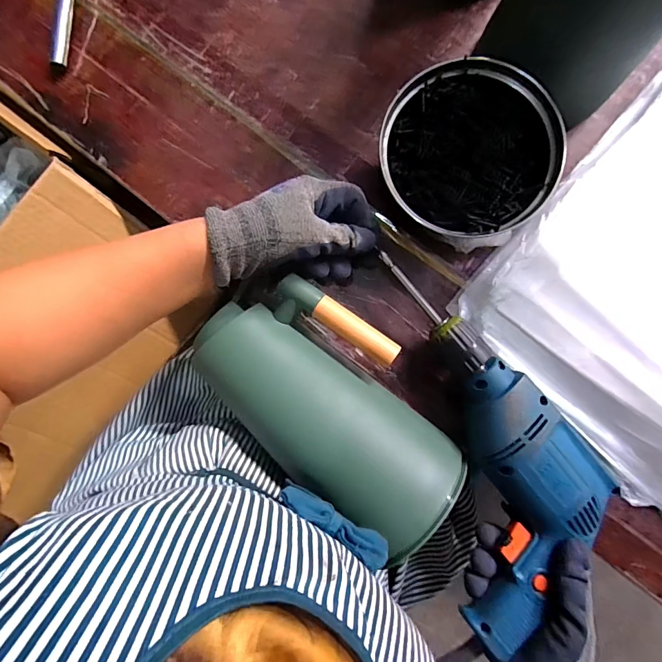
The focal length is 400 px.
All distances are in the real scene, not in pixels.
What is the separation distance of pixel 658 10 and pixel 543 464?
0.35m

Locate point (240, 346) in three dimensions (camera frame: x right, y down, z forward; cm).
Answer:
(-7.8, 1.3, 34.3)

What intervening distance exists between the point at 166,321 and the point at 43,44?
310 mm

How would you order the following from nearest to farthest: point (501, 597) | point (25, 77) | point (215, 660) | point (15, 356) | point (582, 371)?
point (215, 660) < point (15, 356) < point (501, 597) < point (582, 371) < point (25, 77)

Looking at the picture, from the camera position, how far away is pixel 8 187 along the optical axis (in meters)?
0.44

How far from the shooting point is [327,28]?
408 mm

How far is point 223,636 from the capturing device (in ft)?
0.50

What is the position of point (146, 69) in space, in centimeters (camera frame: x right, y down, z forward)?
(-19.0, -27.0, 41.1)

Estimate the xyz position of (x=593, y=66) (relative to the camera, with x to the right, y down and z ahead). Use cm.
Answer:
(22.4, -22.5, 34.0)

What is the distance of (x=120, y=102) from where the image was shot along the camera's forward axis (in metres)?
0.41

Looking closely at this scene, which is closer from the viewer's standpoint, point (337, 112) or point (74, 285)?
point (74, 285)

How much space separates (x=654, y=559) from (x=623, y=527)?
39 millimetres

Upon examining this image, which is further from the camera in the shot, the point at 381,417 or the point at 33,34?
the point at 33,34

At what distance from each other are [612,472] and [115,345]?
1.476ft

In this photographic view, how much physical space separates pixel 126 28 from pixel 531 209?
44.2cm

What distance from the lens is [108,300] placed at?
10.52 inches

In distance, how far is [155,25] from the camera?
41.2 cm

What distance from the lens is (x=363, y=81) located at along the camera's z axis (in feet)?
1.33

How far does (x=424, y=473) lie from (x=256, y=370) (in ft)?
0.54

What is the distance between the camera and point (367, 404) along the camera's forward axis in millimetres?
343

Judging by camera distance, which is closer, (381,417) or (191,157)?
(381,417)

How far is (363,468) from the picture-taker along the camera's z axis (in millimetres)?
330

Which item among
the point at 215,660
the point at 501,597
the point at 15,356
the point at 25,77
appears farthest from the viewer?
the point at 25,77
